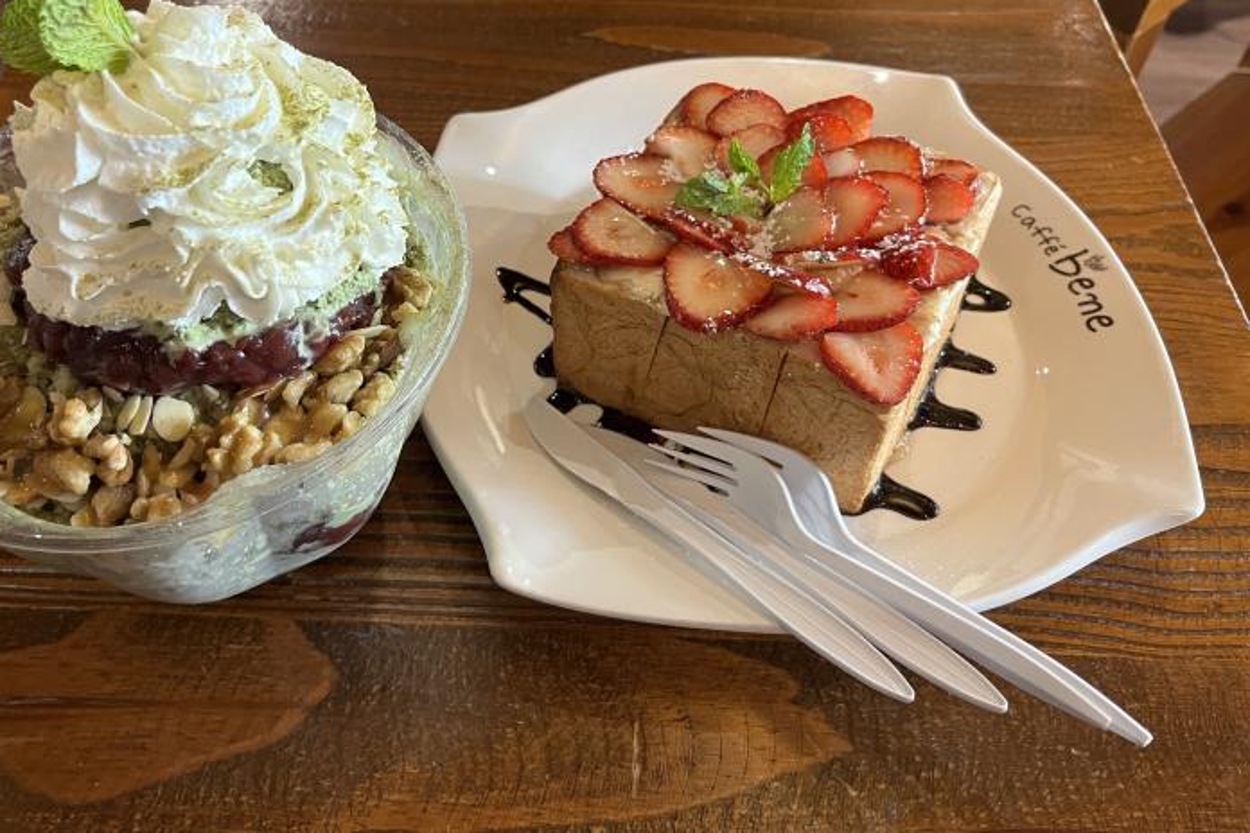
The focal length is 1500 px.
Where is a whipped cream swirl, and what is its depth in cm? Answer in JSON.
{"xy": [203, 180], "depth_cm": 41.5}
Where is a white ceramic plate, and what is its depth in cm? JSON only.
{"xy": [990, 480], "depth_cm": 50.3}
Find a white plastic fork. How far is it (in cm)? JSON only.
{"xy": [873, 569], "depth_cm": 45.8}
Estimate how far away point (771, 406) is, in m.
0.51
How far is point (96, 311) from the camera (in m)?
0.42
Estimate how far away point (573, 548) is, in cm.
47.2
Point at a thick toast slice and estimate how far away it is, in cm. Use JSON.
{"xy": [742, 367], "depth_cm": 50.5}
